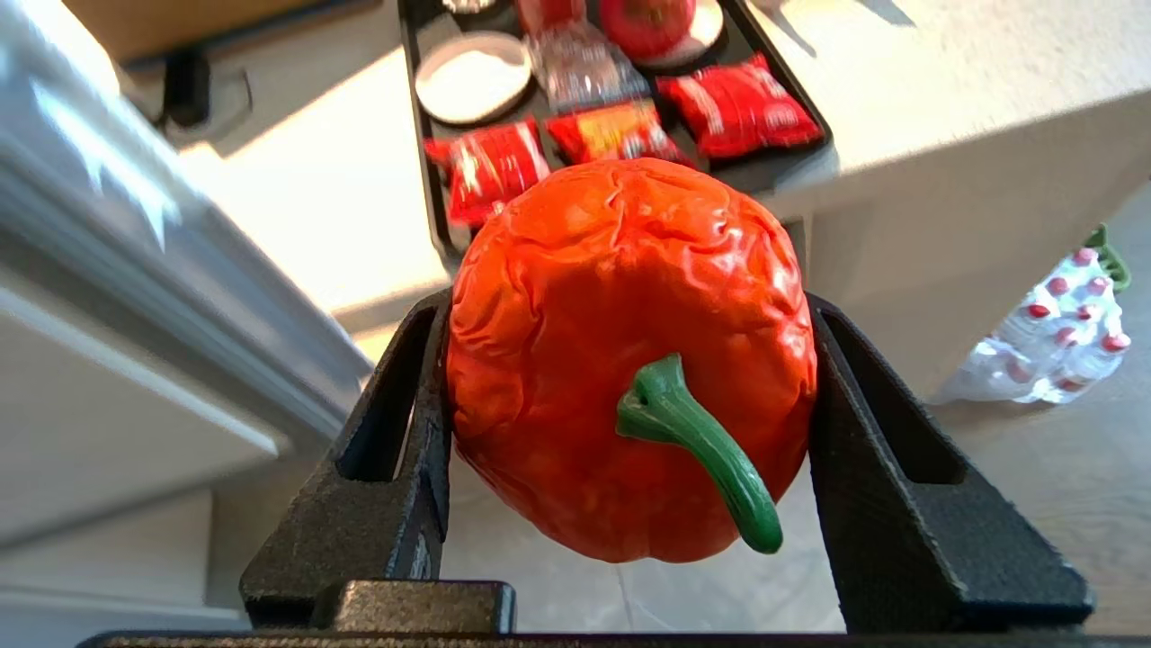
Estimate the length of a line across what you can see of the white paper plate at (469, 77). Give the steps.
Actual size ≈ 10.8 cm
Edge pixels: (419, 99), (528, 53)
Size in the image = √((528 − 419)² + (99 − 53)²) = 118 px
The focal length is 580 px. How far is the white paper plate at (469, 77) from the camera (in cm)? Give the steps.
Distance from the camera = focal length × actual size ÷ size in the image = 580 × 10.8 ÷ 118 = 53.1 cm
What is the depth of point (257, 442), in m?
0.368
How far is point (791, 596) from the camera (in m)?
1.082
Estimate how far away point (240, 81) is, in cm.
60.0
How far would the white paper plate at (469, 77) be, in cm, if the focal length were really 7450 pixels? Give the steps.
Distance from the camera = focal length × actual size ÷ size in the image = 7450 × 10.8 ÷ 118 = 681.9 cm
